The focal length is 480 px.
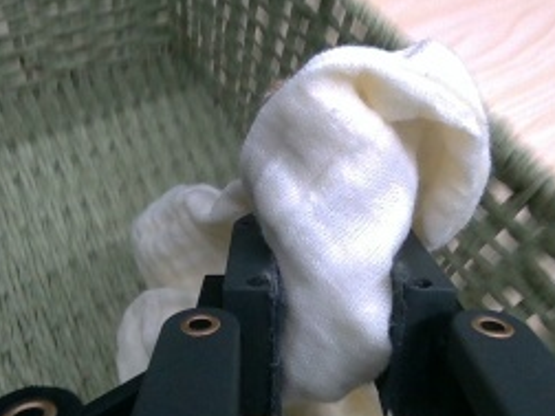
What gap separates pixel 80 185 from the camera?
0.24 m

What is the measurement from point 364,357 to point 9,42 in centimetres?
25.3

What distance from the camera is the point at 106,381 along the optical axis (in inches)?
7.71

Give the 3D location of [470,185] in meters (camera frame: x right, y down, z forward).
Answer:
(0.036, -0.004, 0.089)

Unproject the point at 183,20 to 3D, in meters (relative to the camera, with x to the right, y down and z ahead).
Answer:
(-0.053, -0.106, 0.273)

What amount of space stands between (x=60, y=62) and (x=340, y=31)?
0.18 metres

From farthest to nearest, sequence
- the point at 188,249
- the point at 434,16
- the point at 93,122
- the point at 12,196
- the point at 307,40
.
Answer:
the point at 434,16
the point at 93,122
the point at 12,196
the point at 307,40
the point at 188,249

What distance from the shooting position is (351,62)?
8.4 cm

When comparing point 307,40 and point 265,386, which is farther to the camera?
point 307,40

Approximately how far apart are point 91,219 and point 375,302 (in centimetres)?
19.0

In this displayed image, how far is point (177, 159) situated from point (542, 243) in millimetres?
186

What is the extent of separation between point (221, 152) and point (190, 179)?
0.03 metres

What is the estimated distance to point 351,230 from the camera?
83 millimetres

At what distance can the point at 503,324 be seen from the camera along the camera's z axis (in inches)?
2.84

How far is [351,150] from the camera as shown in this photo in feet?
0.27

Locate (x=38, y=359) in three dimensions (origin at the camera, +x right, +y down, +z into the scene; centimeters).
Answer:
(-10.0, 6.4, 19.8)

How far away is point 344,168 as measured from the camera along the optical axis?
83 mm

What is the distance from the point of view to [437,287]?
3.05 inches

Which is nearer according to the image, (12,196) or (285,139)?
(285,139)

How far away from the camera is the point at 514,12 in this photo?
38.1cm

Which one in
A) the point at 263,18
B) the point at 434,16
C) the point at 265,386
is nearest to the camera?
the point at 265,386
